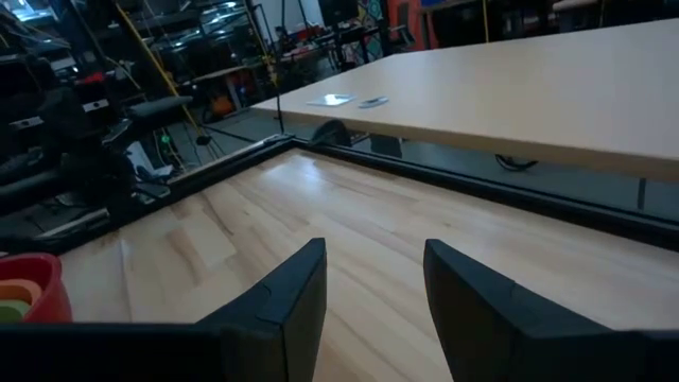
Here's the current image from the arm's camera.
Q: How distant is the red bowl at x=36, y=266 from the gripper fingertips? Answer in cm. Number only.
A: 32.9
